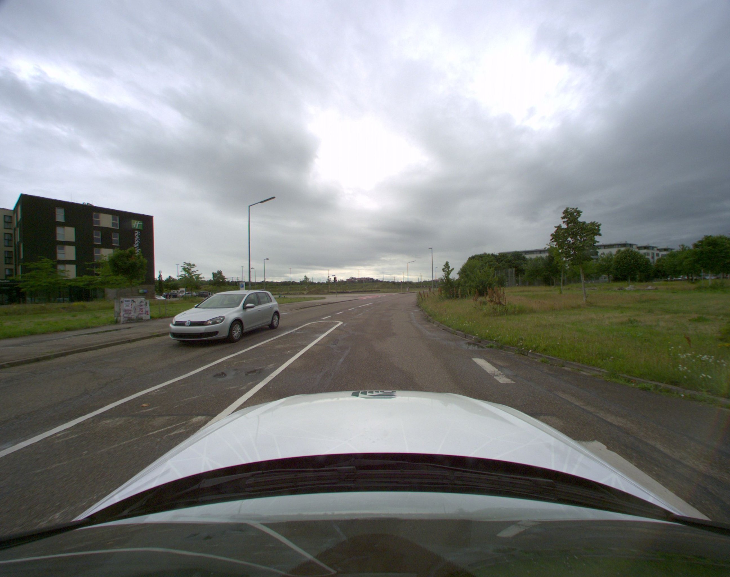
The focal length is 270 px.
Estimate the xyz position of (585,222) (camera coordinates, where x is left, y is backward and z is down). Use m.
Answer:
(-12.74, -16.12, -3.75)

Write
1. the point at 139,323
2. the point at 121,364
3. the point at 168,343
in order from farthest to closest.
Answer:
the point at 139,323 > the point at 168,343 > the point at 121,364

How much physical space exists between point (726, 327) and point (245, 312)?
1087 centimetres

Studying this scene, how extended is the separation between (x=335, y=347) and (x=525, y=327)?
574cm

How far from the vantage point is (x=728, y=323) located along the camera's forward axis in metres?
4.85

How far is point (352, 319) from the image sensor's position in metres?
12.4

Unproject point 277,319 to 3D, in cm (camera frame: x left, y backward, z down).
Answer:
(356, -1047, 125)

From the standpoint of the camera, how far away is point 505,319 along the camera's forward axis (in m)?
10.0

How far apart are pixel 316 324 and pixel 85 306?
23.9 meters

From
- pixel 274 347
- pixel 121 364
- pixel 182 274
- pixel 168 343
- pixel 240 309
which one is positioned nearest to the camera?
pixel 121 364

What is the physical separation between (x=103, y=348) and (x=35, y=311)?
69.6ft

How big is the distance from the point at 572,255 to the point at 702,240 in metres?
25.6

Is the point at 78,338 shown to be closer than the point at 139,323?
Yes

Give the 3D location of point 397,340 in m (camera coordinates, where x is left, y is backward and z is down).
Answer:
(-0.75, -7.48, 1.46)

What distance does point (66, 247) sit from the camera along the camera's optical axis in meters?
43.8

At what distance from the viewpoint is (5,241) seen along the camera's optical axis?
1836 inches

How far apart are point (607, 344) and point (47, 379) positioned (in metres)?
10.5

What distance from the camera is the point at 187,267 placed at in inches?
1541

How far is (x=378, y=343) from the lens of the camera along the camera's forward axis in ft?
23.6

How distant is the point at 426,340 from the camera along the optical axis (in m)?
7.57

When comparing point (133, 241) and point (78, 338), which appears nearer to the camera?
point (78, 338)

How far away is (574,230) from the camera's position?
16666 mm

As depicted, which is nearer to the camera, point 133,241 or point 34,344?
point 34,344
